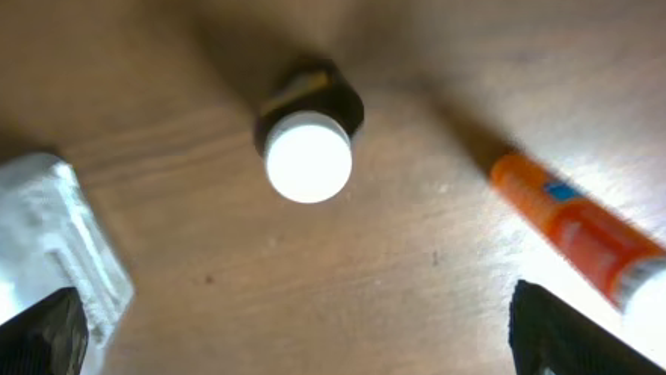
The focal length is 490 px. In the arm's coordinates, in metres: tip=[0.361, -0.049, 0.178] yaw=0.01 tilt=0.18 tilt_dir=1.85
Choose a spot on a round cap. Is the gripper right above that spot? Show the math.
Round cap: at (308, 144)
Where the gripper would land: (291, 178)
Error right in the image ≈ 0.005 m
Error up in the image ≈ 0.013 m
Image right, in the arm's axes = (cos(yaw), sin(yaw)) = (cos(0.01), sin(0.01)) = (1.000, 0.010)
Image up, in the arm's axes = (-sin(yaw), cos(yaw)) = (-0.010, 1.000)
Move = error right × image right + error up × image up = 0.005 × (1.000, 0.010) + 0.013 × (-0.010, 1.000) = (0.005, 0.013) m
Target = tip + move = (0.361, -0.049) + (0.005, 0.013) = (0.366, -0.036) m
Length of the move = √(0.005² + 0.013²) = 0.014 m
Lined up (within 0.02 m)? 0.014 < 0.02, so yes
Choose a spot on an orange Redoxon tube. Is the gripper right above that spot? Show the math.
Orange Redoxon tube: at (604, 245)
Where the gripper would land: (291, 178)
Error right in the image ≈ 0.115 m
Error up in the image ≈ -0.025 m
Image right, in the arm's axes = (cos(yaw), sin(yaw)) = (cos(0.01), sin(0.01)) = (1.000, 0.010)
Image up, in the arm's axes = (-sin(yaw), cos(yaw)) = (-0.010, 1.000)
Move = error right × image right + error up × image up = 0.115 × (1.000, 0.010) + (-0.025) × (-0.010, 1.000) = (0.115, -0.024) m
Target = tip + move = (0.361, -0.049) + (0.115, -0.024) = (0.476, -0.073) m
Length of the move = √(0.115² + (-0.024)²) = 0.117 m
Lined up (within 0.02 m)? 0.117 ≥ 0.02, so no
